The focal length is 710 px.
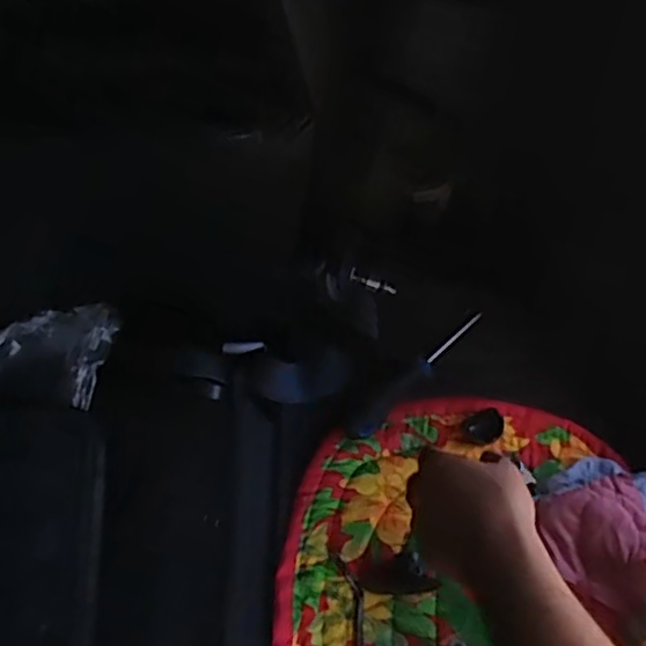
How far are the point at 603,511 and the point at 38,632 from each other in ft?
1.572

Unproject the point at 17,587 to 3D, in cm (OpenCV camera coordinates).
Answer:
(-22.1, 19.1, 52.5)

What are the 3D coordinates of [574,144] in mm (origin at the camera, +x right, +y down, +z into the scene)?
(232, -165, 639)

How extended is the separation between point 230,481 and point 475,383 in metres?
0.271

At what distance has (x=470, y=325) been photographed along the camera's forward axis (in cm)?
75.7

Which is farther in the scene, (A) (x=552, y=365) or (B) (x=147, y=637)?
(A) (x=552, y=365)

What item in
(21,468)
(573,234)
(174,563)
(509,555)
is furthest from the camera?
(573,234)

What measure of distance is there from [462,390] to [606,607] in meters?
0.238

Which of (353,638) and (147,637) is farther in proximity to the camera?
(353,638)

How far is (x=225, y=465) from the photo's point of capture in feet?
2.195

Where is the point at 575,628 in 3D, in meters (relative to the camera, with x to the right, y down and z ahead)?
(0.149, 0.180, 0.420)

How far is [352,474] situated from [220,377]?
18.9 centimetres

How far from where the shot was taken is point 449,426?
0.731 m

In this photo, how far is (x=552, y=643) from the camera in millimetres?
420

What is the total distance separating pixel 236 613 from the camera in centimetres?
62.7

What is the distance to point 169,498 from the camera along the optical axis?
0.635m

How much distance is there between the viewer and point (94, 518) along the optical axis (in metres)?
0.564

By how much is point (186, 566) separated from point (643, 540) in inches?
15.92

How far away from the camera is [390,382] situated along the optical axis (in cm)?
74.7

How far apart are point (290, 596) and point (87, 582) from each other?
19.1 cm

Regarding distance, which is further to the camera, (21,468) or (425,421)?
(425,421)

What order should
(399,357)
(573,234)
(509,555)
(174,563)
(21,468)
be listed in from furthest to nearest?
(399,357), (573,234), (174,563), (21,468), (509,555)

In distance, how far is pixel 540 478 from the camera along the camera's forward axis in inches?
27.31
